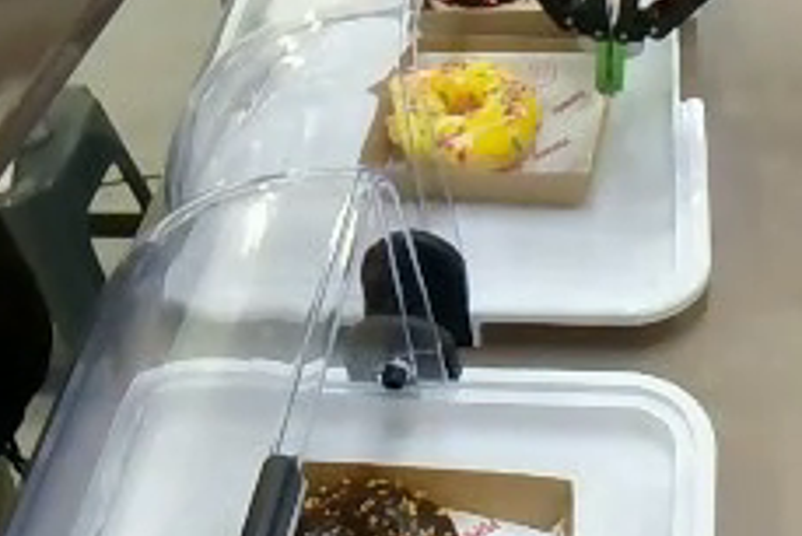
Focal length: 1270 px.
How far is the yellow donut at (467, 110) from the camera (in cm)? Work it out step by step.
True size ≈ 9.1 cm
Opposite edges: (390, 115), (537, 115)
Size in the image = 537 - 390 = 147 px
Distance from the camera = focal length · true size / size in the image = 1270 · 9.1 / 147 = 78.6 cm
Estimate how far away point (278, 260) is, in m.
0.718
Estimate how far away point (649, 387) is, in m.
0.611
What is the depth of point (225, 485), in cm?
60.6
